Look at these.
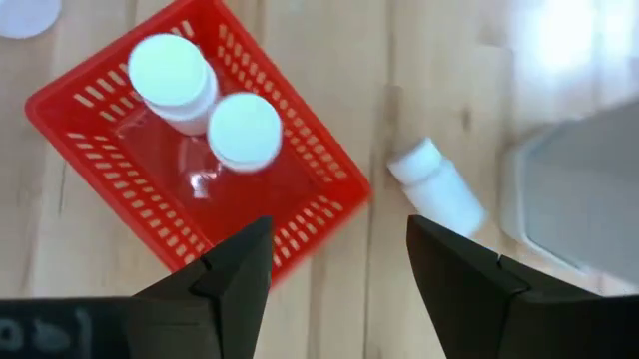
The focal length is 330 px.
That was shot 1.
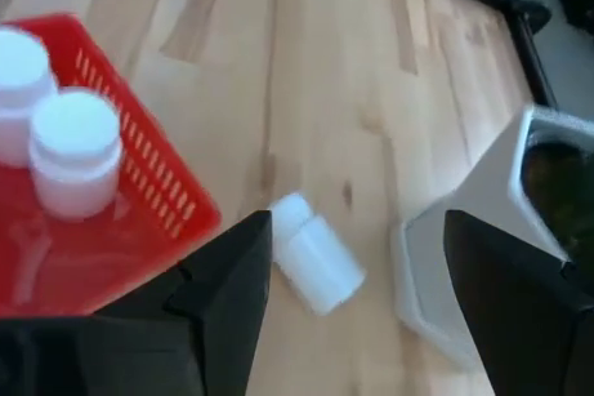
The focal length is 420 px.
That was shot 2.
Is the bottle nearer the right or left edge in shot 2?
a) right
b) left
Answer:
b)
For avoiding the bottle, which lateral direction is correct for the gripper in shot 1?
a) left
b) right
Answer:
b)
